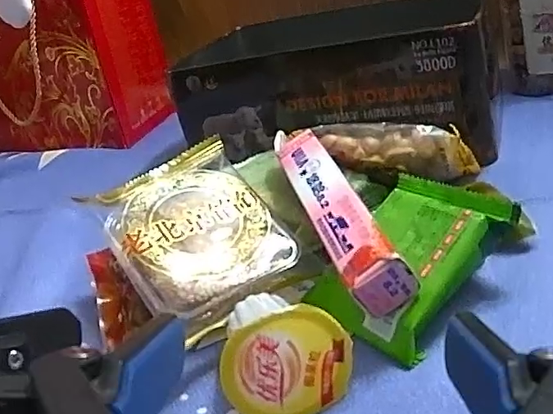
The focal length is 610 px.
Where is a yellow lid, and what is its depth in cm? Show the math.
Pixel: (284, 365)
Edge pixels: (226, 396), (350, 336)
Size in pixels = √((350 - 226)² + (396 - 336)²) = 138 px
True size ≈ 4.8 cm
Depth = focal length × true size / size in pixels = 610 × 4.8 / 138 = 21.2 cm
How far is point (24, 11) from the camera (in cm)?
46.3
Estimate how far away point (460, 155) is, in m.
0.29
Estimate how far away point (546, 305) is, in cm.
22.5
